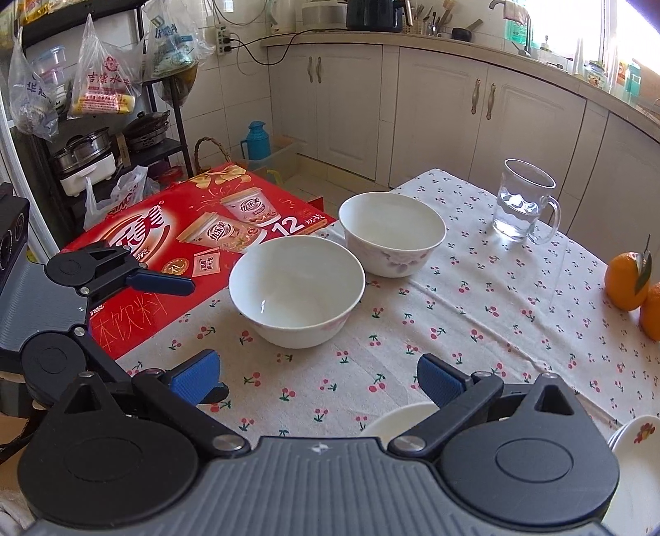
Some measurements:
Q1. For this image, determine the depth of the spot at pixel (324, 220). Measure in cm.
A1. 43.3

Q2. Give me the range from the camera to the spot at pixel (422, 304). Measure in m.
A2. 0.287

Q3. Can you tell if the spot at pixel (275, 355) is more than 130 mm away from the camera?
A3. Yep.

